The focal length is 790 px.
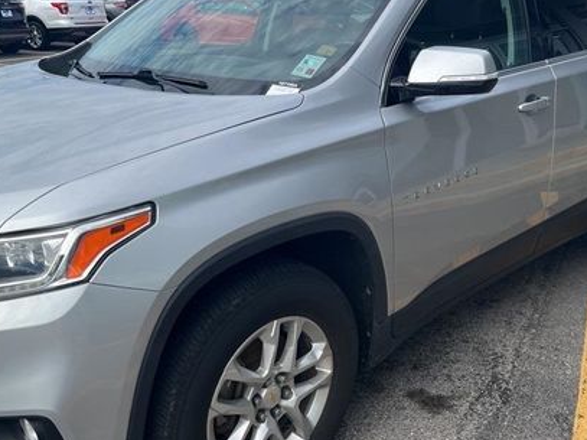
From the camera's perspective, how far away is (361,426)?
3.03 meters

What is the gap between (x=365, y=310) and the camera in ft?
8.94

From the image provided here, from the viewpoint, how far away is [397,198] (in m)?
2.65

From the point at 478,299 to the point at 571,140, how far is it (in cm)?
106

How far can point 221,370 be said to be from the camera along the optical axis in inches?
85.6

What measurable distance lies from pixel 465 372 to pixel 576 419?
1.70 feet

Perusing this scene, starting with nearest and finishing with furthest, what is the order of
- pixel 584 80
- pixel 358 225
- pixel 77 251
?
1. pixel 77 251
2. pixel 358 225
3. pixel 584 80

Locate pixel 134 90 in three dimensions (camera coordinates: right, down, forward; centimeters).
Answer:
(-56, -46, 276)

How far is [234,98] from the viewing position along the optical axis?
255cm

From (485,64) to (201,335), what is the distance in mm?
1279

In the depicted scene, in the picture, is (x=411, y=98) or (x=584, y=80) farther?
(x=584, y=80)

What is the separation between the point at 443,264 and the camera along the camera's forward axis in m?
2.99

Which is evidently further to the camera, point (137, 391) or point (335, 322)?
point (335, 322)

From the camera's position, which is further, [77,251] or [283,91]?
[283,91]

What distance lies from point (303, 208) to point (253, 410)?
24.5 inches

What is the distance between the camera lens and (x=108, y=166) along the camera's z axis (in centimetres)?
205

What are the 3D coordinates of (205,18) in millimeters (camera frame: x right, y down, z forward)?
(-357, -819, 3189)

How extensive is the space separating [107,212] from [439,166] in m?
1.33

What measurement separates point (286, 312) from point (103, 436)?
64 centimetres

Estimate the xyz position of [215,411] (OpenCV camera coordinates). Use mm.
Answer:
(-221, 543, 2233)

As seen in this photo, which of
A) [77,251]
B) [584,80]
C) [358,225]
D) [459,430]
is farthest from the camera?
[584,80]

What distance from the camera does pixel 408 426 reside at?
304 cm

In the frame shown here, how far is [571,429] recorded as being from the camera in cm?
303
